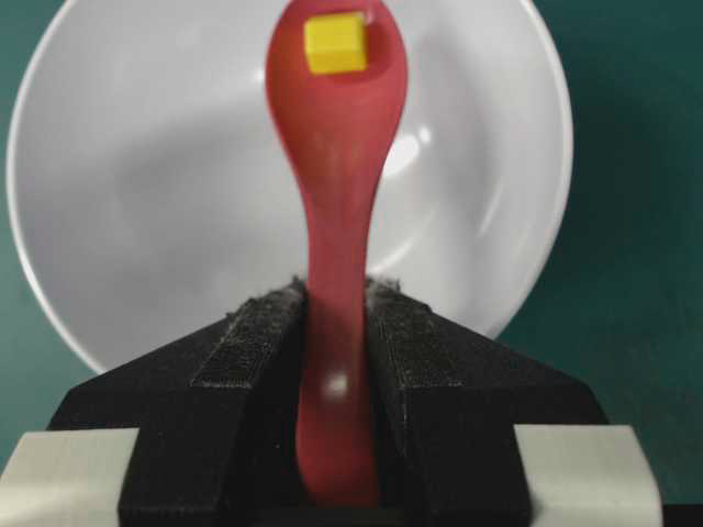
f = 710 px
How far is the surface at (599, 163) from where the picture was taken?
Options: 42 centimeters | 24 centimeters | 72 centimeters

24 centimeters

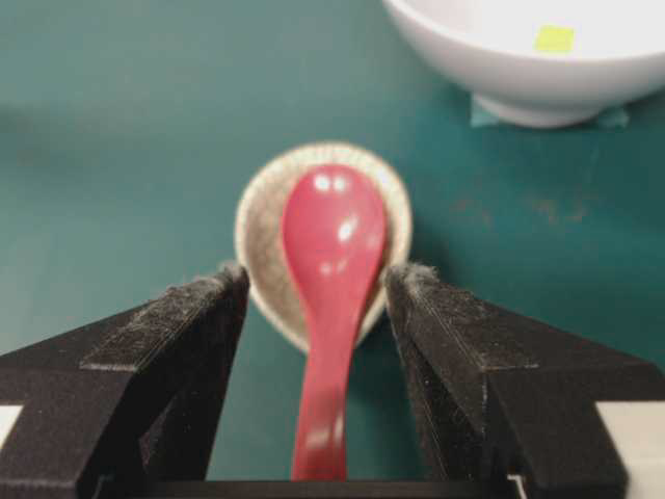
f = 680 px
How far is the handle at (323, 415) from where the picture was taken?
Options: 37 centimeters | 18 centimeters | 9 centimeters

18 centimeters

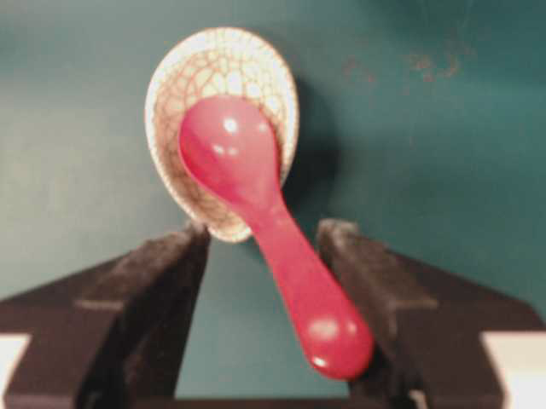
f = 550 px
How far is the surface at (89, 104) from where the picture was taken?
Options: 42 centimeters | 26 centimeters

26 centimeters

